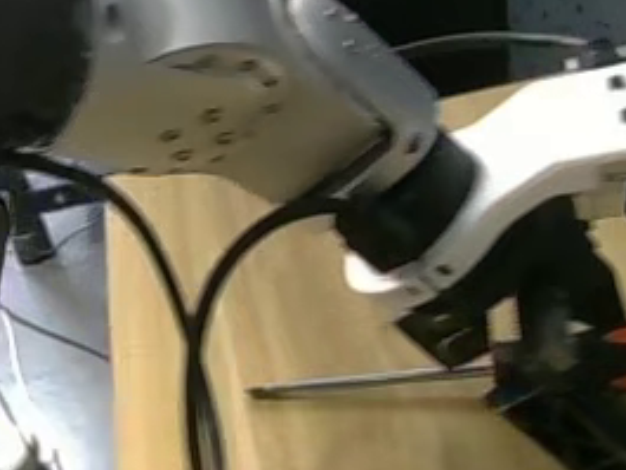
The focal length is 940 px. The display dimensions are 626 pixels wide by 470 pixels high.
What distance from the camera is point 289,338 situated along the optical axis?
0.438 metres

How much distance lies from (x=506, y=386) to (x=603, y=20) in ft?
1.097

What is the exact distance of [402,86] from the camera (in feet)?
0.920

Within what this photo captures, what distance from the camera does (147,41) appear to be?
0.223 m

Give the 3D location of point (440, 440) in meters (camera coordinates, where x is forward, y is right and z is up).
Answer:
(0.384, 0.049, -0.081)

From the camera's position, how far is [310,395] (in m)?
0.410

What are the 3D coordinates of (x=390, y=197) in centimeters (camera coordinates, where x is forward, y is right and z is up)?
(29.1, 2.3, 1.2)

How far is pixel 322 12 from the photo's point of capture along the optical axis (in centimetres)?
26.4

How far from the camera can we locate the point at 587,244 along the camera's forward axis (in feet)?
1.033

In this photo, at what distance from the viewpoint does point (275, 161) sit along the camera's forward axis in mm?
274

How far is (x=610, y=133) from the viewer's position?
0.287 meters

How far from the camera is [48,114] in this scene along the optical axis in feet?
0.718

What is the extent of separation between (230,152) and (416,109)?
0.195ft

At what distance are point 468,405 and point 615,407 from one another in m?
0.072

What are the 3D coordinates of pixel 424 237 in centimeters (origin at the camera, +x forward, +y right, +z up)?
(29.2, 3.3, 0.0)
